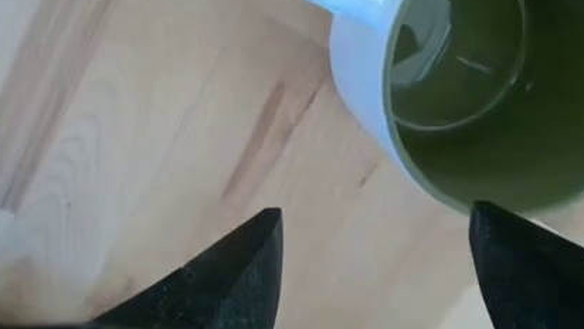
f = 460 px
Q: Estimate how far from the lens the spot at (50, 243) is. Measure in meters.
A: The spot at (50, 243) sits about 0.234 meters away.
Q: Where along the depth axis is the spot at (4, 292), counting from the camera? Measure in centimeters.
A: Close to 24.2 centimeters.
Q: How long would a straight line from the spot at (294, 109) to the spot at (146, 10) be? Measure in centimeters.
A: Straight line: 7.7 centimeters.
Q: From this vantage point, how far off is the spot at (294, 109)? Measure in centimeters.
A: I'd say 22.0 centimeters.
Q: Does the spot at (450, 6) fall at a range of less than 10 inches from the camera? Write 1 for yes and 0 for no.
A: 1
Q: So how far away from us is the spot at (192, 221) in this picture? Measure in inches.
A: Close to 9.3 inches.
